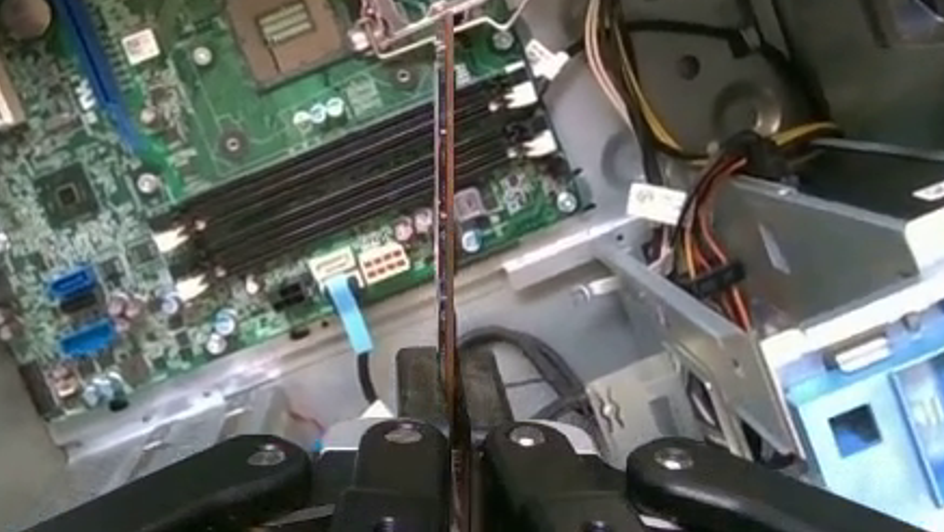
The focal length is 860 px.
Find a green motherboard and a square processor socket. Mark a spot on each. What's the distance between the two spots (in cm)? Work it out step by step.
Green motherboard: pixel (195, 150), depth: about 35.0 cm
Square processor socket: pixel (286, 22), depth: about 34.5 cm
Difference across the image: about 6.4 cm
Depth difference = 35.0 - 34.5 = 0.5 cm
Total distance = sqrt(difference across the image^2 + depth difference^2) = sqrt(6.4^2 + 0.5^2) = 6.4 cm
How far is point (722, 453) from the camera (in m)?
0.119
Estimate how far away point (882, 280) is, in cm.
23.3
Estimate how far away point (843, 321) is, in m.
0.206
